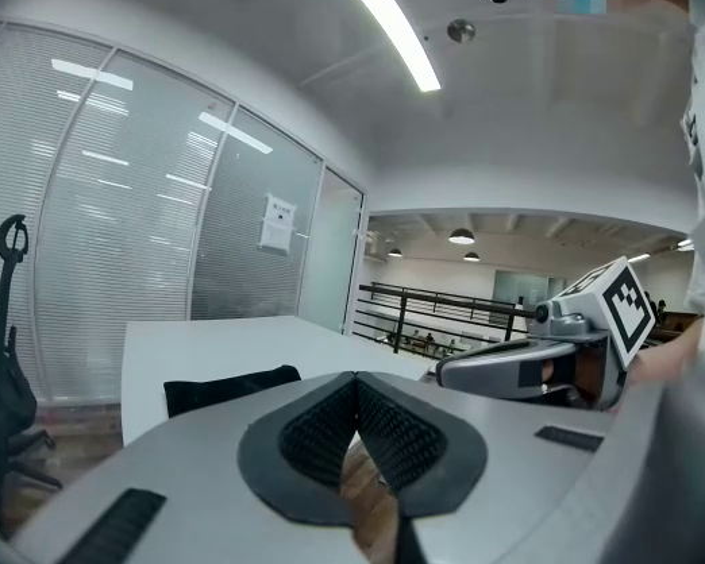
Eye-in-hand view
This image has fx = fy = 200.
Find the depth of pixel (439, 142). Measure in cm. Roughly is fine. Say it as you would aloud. two hundred ten centimetres
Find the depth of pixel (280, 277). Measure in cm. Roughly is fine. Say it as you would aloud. one hundred sixty-eight centimetres
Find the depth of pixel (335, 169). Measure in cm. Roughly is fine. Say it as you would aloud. two hundred centimetres
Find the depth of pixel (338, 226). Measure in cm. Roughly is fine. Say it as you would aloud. two hundred twenty-three centimetres
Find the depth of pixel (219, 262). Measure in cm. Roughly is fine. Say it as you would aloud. one hundred twenty-six centimetres
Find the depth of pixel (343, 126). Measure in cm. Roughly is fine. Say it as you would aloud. two hundred one centimetres
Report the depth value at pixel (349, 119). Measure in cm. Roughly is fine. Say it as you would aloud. two hundred five centimetres
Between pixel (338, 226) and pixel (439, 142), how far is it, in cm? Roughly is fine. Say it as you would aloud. one hundred sixty-eight centimetres
